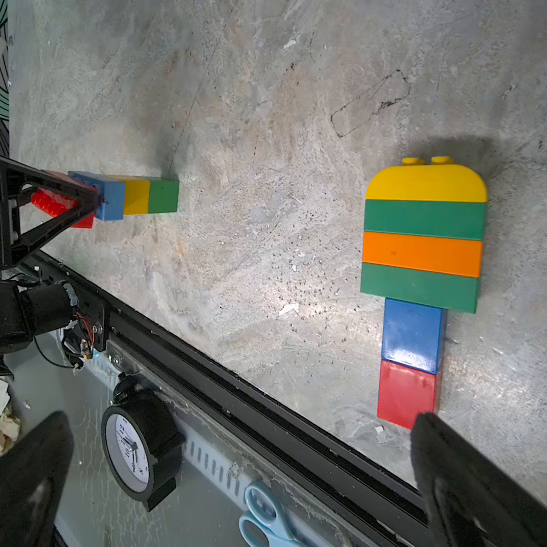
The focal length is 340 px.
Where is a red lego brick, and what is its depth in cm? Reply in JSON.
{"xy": [408, 387], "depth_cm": 21.3}
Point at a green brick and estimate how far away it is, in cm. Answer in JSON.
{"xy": [428, 288], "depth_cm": 20.1}
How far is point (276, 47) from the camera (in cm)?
28.2
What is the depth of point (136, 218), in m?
0.418
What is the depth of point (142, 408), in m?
0.401
